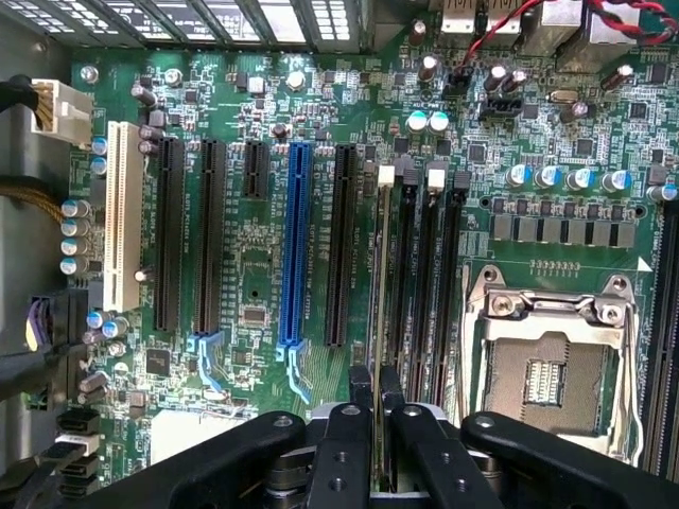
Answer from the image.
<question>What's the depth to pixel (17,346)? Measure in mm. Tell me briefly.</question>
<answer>Pixel (17,346) sits about 186 mm away.</answer>
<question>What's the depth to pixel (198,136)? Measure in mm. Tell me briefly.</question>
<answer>Pixel (198,136) sits about 196 mm away.</answer>
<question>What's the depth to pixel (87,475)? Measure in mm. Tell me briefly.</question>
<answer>Pixel (87,475) sits about 205 mm away.</answer>
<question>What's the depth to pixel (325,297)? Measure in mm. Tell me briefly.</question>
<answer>Pixel (325,297) sits about 196 mm away.</answer>
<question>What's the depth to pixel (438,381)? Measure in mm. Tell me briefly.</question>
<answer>Pixel (438,381) sits about 190 mm away.</answer>
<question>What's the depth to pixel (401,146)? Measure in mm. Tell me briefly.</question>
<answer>Pixel (401,146) sits about 188 mm away.</answer>
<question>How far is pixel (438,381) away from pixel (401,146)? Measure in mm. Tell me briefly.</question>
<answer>~108 mm</answer>
